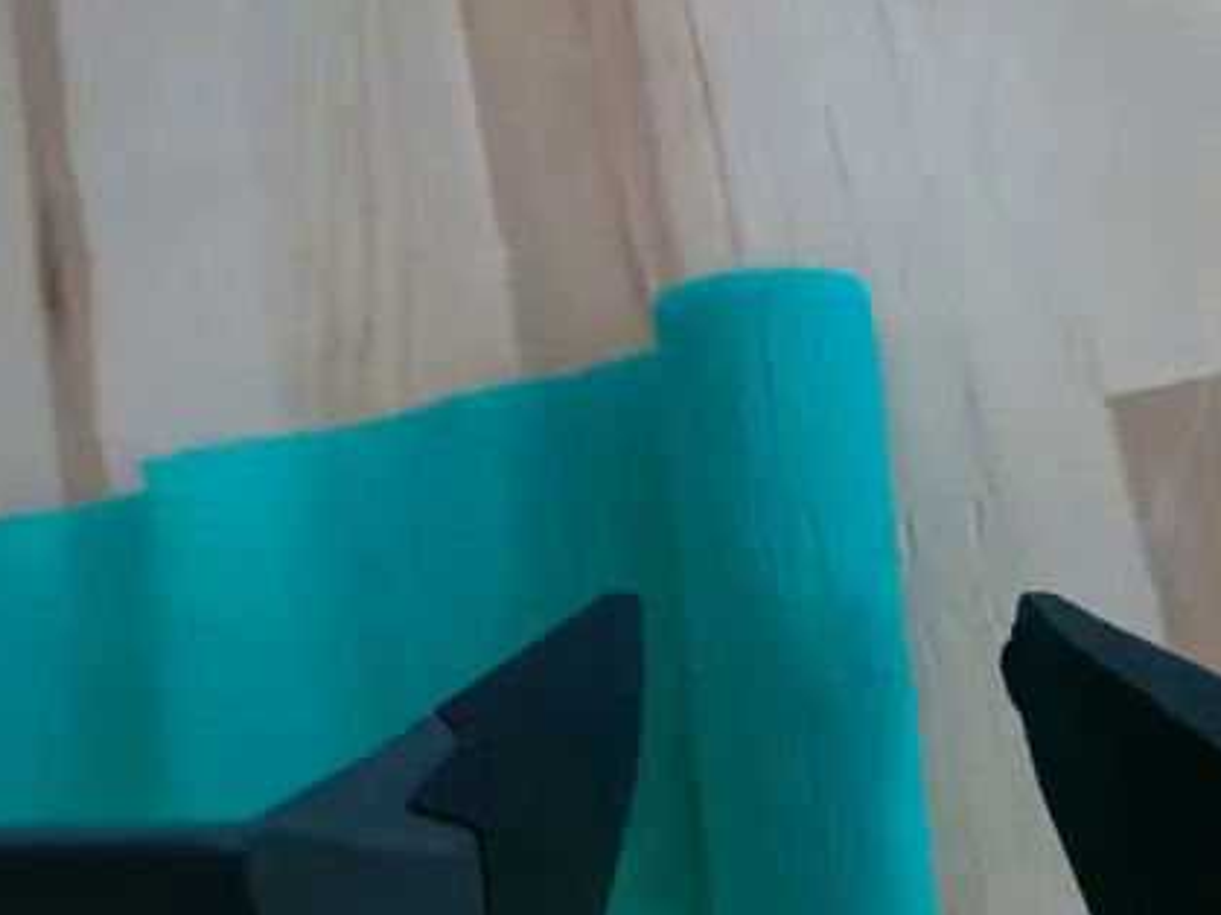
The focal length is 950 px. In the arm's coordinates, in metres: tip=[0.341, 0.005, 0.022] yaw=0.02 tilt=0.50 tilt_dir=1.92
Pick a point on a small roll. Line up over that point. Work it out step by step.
Small roll: pixel (776, 525)
Going straight down, the gripper lands at: (844, 626)
Offset right in the picture: about -0.008 m
Offset up in the picture: about 0.012 m
Picture right, in the arm's axes = (cos(yaw), sin(yaw)) = (cos(0.02), sin(0.02)) = (1.000, 0.020)
Picture up, in the arm's axes = (-sin(yaw), cos(yaw)) = (-0.020, 1.000)
Move = offset right * picture right + offset up * picture up = -0.008 * (1.000, 0.020) + 0.012 * (-0.020, 1.000) = (-0.008, 0.012) m
Goal = tip + move = (0.341, 0.005) + (-0.008, 0.012) = (0.333, 0.017) m
Length of the move = sqrt((-0.008)^2 + 0.012^2) = 0.014 m
Lined up to begin with (within 0.02 m)? 0.014 < 0.02, so yes
